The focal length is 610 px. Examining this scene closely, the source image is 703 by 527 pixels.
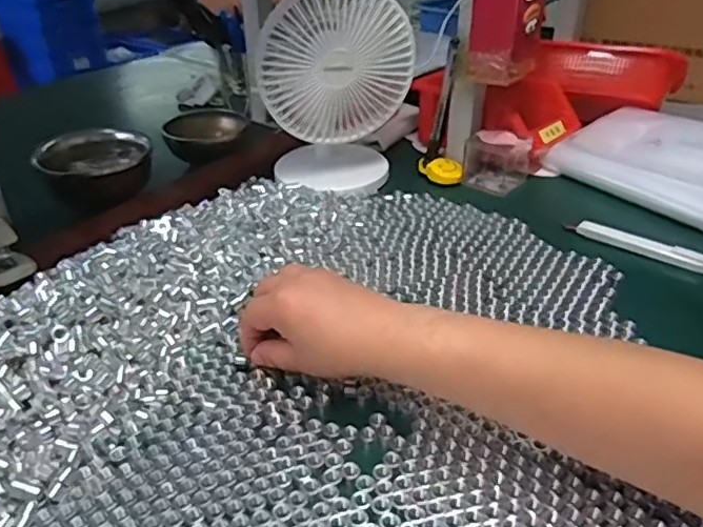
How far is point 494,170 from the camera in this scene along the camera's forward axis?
30.02 inches

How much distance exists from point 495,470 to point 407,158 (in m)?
0.489

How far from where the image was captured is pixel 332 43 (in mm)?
622

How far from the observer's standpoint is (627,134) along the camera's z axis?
2.415ft

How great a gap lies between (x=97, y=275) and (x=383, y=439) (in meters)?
0.256

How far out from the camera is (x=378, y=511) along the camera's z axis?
34.9 cm

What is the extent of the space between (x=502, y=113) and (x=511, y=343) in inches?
17.07

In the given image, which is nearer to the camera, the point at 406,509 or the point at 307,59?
the point at 406,509

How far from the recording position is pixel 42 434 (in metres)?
0.380

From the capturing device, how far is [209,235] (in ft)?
1.860

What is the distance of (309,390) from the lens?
432 mm

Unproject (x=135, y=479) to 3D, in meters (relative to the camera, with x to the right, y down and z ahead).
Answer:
(-0.135, 0.134, 0.368)

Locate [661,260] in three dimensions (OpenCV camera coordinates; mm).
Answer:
(281, -2, 573)

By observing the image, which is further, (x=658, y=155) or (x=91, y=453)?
(x=658, y=155)

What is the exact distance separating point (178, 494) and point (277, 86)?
42.6 cm

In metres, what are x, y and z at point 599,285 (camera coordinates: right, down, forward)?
(0.210, 0.019, 0.531)

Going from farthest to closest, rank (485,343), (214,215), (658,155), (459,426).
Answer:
(658,155)
(214,215)
(459,426)
(485,343)

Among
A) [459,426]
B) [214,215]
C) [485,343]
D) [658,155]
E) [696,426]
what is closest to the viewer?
[696,426]

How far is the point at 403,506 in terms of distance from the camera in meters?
0.352

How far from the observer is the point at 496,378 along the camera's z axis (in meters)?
0.340

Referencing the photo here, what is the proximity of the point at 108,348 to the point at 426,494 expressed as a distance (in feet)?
0.818

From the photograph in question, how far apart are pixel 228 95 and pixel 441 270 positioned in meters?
0.531

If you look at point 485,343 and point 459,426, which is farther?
point 459,426
